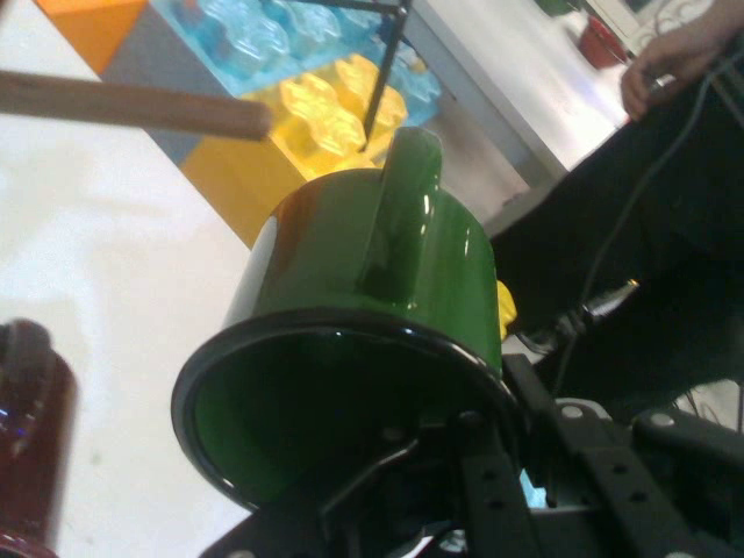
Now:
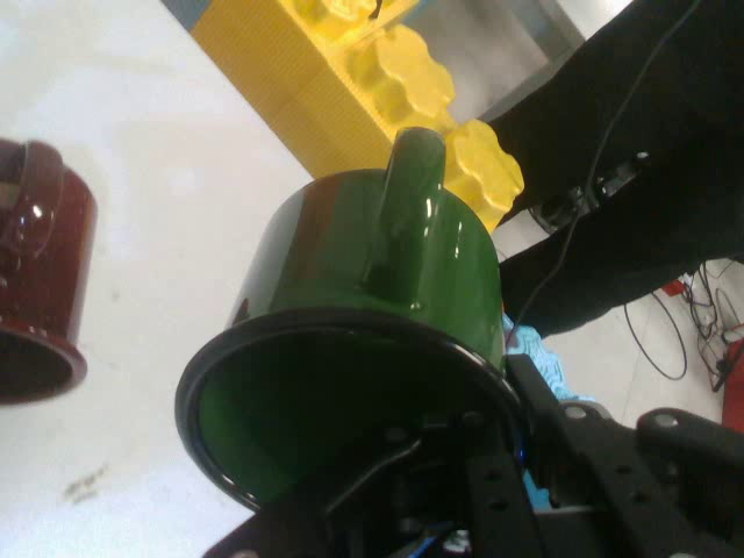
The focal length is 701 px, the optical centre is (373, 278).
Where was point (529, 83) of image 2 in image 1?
[511, 208]
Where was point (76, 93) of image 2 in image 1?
[64, 239]
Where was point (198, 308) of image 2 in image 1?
[185, 469]
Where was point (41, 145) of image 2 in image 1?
[25, 324]
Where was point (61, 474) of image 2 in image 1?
out of view
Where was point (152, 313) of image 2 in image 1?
[136, 477]
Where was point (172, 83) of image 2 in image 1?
[165, 224]
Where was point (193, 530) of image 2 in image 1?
out of view
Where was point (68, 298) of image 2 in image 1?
[47, 492]
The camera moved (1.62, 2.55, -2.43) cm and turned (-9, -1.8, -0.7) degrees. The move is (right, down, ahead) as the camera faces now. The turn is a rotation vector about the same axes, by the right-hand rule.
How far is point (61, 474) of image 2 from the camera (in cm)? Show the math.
Same point in image 1: out of view, so can't triangulate
Depth by eye ≈ 37.8 cm
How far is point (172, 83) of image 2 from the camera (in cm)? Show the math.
Same point in image 1: (165, 224)
Lens distortion: small
With the camera's turn undone = (165, 224) rotated by (9, 1.8, 0.7) degrees = (185, 109)
Shift in y = 109 − 83 = 26 px
Pixels from centre = 109 − 278 = -169 px
Depth = (focal length × move down − pixels from centre × move ahead) / shift = (701 × 2.55 − (-169) × (-2.43)) / 26 = (1787.55 − 410.67) / 26 = 1376.88 / 26 = 53.0 cm
